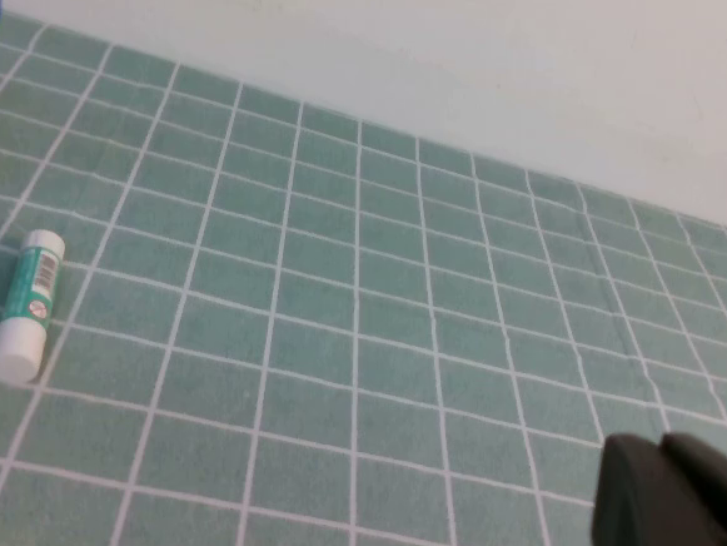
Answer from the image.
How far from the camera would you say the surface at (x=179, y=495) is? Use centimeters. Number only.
29.8
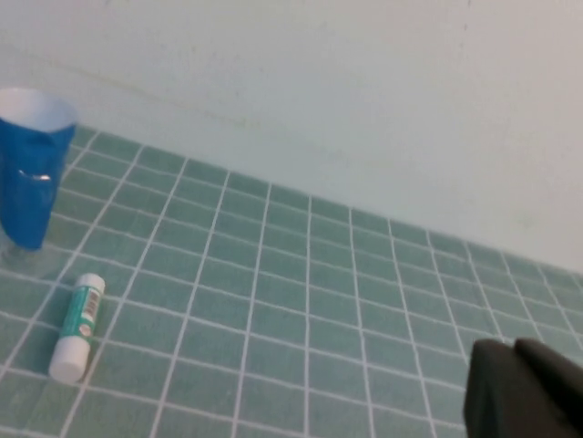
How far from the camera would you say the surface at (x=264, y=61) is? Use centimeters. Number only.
51.1
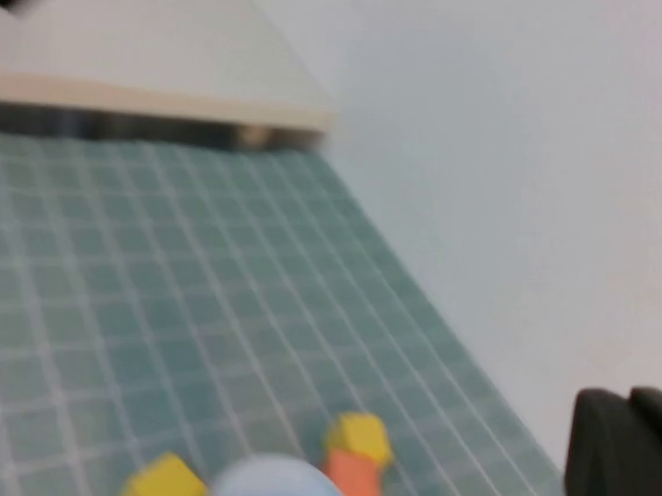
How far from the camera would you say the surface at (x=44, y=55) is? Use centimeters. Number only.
65.1
